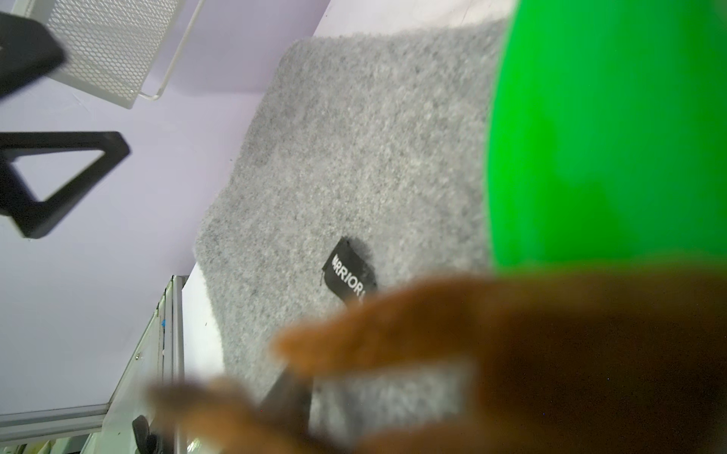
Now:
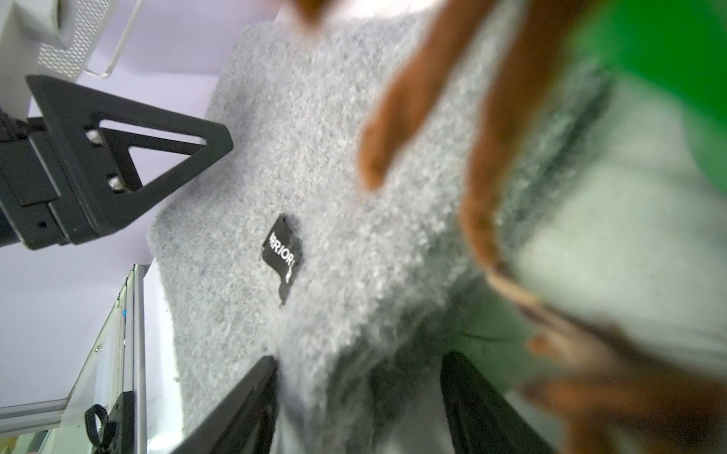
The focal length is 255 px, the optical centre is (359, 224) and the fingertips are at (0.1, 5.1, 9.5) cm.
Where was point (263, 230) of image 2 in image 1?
[321, 252]
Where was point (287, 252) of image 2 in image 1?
[355, 281]
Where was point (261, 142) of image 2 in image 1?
[316, 158]
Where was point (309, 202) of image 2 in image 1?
[377, 226]
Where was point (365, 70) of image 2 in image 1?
[445, 85]
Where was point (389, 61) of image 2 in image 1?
[475, 74]
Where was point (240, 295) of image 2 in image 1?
[296, 321]
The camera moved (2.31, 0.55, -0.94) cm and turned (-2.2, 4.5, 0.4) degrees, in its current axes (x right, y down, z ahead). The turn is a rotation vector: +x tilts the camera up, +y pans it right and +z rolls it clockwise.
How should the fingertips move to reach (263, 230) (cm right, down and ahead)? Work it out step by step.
In image 1: (321, 252)
Lens distortion: small
Corrected for the turn = (321, 252) rotated by (2.2, -4.5, -0.4) degrees = (301, 243)
Parallax in x = 301 - 263 = 38 px
Pixels from centre = 301 - 359 = -58 px
Depth = (focal length * move right - pixels from centre * move ahead) / parallax = (255 * 2.31 - (-58) * (-0.94)) / 38 = (589.05 - 54.52) / 38 = 534.53 / 38 = 14.1 cm
Right of the camera = (x - centre x) * depth / focal length = (263 - 359) * 14.1 / 255 = -5.3 cm
Down from the camera = (y - centre y) * depth / focal length = (230 - 224) * 14.1 / 255 = 0.3 cm
From the fingertips = (right, down, depth) - fingertips = (-5.3, 0.3, 14.1) - (0.1, 5.1, 9.5) = (-5.4, -4.8, 4.6) cm
Between the fingers? no
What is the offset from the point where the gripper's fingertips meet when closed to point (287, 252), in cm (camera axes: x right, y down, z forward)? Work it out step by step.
In image 1: (355, 281)
Lens distortion: small
Corrected for the turn = (355, 281) rotated by (2.2, -4.5, -0.4) degrees = (335, 271)
Parallax in x = 335 - 287 = 48 px
Pixels from centre = 335 - 359 = -24 px
Depth = (focal length * move right - pixels from centre * move ahead) / parallax = (255 * 2.31 - (-24) * (-0.94)) / 48 = (589.05 - 22.56) / 48 = 566.49 / 48 = 11.8 cm
Right of the camera = (x - centre x) * depth / focal length = (287 - 359) * 11.8 / 255 = -3.3 cm
Down from the camera = (y - centre y) * depth / focal length = (252 - 224) * 11.8 / 255 = 1.3 cm
From the fingertips = (right, down, depth) - fingertips = (-3.3, 1.3, 11.8) - (0.1, 5.1, 9.5) = (-3.4, -3.8, 2.3) cm
Between the fingers? no
